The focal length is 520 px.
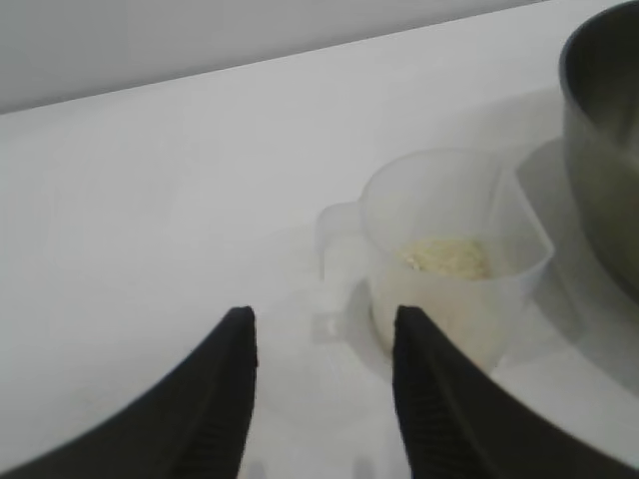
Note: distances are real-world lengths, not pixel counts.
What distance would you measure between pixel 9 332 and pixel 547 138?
33.2 cm

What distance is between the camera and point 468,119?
14.32 inches

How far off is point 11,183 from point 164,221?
4.65 inches

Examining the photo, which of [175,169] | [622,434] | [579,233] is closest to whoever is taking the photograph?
[622,434]

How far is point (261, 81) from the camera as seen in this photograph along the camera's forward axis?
0.419 metres

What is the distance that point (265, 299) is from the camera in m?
0.258

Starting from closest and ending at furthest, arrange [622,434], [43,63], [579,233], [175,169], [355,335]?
[622,434]
[355,335]
[579,233]
[175,169]
[43,63]

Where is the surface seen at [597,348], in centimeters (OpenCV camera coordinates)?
(11.9, 5.4, 22.9)

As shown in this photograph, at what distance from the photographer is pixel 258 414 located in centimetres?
21.5

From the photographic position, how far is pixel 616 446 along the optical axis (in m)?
0.198

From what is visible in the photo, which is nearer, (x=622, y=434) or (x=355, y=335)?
(x=622, y=434)

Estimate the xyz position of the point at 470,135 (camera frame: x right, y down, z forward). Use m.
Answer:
(0.098, -0.062, 0.350)

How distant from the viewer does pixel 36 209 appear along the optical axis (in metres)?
0.319

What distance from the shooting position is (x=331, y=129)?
365 millimetres

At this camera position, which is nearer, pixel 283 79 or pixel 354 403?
pixel 354 403

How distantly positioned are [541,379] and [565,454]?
0.168 meters

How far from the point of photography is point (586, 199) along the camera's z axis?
0.713ft

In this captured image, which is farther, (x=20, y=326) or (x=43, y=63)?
(x=43, y=63)

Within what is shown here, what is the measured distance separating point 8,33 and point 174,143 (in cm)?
14.3

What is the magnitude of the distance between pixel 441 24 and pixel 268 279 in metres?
0.330

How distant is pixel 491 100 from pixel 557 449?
0.348 metres

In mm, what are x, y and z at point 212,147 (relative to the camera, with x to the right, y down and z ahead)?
(-79, -55, 357)

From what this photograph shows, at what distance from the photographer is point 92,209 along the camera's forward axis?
12.44 inches
